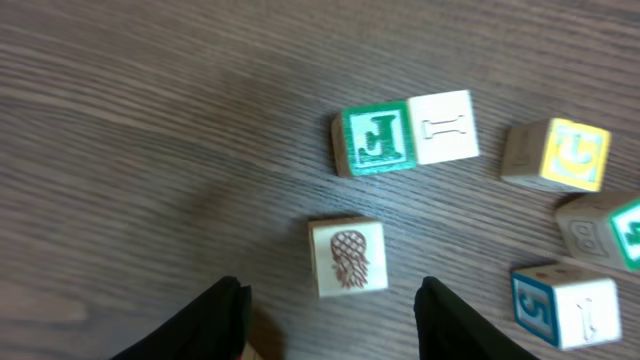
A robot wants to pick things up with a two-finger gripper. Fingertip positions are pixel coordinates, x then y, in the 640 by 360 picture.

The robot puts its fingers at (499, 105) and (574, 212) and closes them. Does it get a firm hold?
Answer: No

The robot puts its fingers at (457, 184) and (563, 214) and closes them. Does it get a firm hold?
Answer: No

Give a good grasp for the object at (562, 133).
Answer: [[512, 206], [552, 108]]

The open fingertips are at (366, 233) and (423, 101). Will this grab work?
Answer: No

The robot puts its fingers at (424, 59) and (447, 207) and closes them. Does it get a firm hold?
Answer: Yes

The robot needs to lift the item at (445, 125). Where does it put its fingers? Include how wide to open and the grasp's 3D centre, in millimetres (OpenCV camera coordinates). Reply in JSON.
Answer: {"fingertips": [[383, 89], [403, 192]], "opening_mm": 53, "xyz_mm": [36, -20, 164]}

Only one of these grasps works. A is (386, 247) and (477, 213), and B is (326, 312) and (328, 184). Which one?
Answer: B

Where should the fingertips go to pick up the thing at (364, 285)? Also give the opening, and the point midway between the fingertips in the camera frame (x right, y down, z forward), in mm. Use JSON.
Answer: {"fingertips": [[288, 252], [393, 243]], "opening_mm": 52, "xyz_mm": [10, 33, 160]}

